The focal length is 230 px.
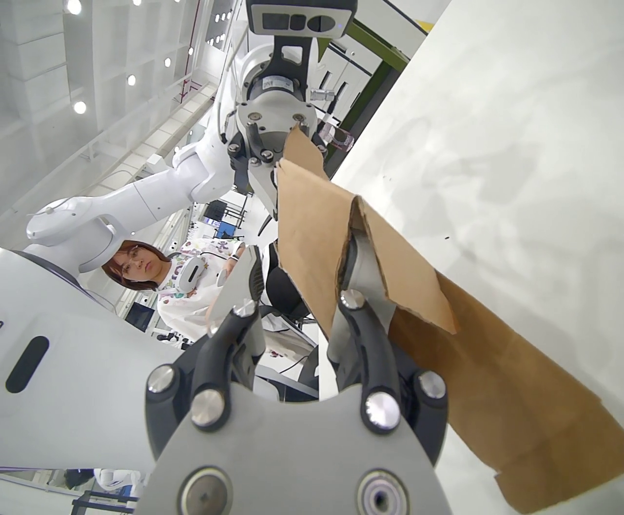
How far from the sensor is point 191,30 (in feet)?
15.656

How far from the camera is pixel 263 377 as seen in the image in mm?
562

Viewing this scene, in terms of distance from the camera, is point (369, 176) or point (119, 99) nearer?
point (369, 176)

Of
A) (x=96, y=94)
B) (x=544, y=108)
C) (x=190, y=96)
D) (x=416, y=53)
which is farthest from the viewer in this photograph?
(x=190, y=96)

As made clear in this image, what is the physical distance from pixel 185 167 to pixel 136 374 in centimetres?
37.9

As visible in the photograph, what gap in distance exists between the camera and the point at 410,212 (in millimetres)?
310

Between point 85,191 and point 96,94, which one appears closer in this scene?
point 96,94

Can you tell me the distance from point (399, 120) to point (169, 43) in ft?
20.953

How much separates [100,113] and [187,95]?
7.265ft

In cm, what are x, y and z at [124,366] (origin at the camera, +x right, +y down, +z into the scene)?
(-29.0, 19.5, 34.2)

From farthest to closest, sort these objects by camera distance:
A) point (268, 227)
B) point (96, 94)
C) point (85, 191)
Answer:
point (85, 191) → point (96, 94) → point (268, 227)

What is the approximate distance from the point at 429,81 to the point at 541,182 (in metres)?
0.257

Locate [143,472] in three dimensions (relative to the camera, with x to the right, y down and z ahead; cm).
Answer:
(-28.1, 39.2, 34.6)

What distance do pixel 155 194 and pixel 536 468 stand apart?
0.610m

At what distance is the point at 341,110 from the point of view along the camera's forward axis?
4.641 feet

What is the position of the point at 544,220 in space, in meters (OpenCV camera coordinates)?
(0.182, -0.017, 0.167)

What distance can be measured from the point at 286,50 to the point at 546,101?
0.237 meters

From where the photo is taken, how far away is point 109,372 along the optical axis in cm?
32.0

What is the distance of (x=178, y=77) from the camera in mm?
5171

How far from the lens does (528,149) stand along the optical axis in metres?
0.191

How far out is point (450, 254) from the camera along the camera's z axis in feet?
0.778

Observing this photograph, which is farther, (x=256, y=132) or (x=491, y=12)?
(x=491, y=12)

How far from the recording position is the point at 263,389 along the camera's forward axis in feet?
1.643
